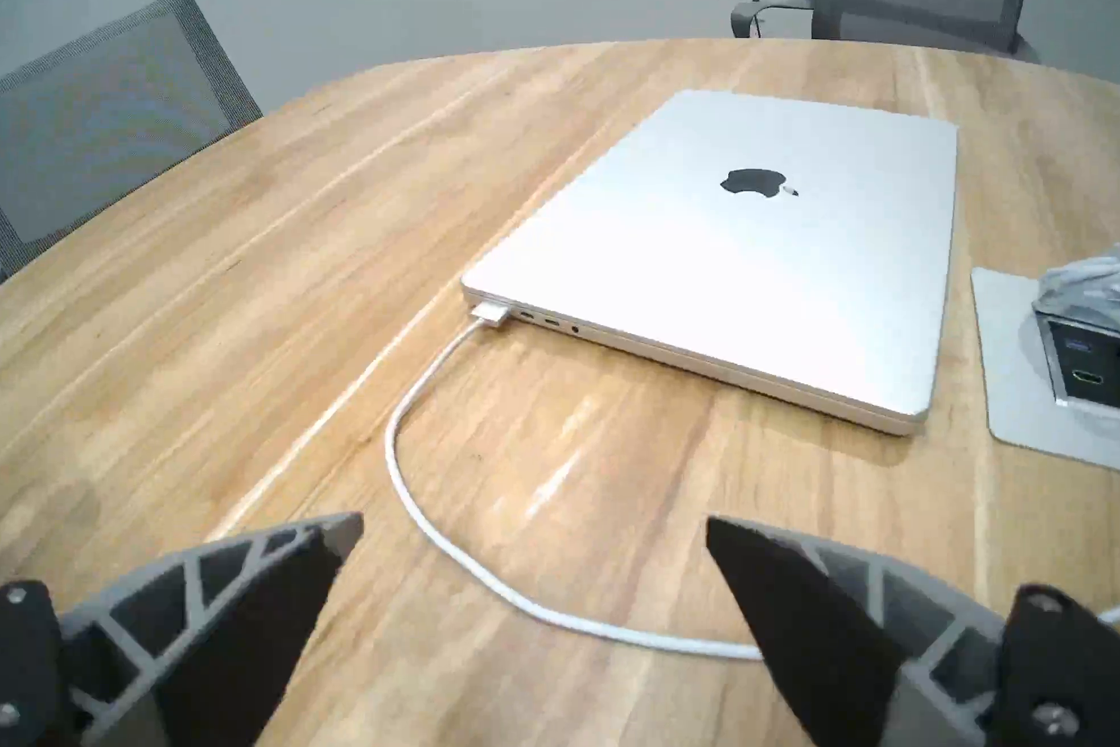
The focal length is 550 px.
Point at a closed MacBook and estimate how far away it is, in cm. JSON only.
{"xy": [756, 258], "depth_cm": 26.7}
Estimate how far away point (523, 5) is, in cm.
231.5
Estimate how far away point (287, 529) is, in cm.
9.5
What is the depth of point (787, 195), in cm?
30.5
